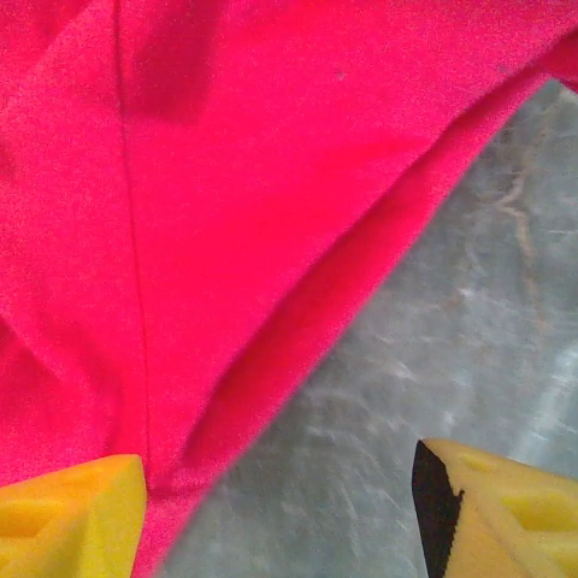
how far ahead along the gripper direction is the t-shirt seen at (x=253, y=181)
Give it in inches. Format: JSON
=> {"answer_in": 3.0}
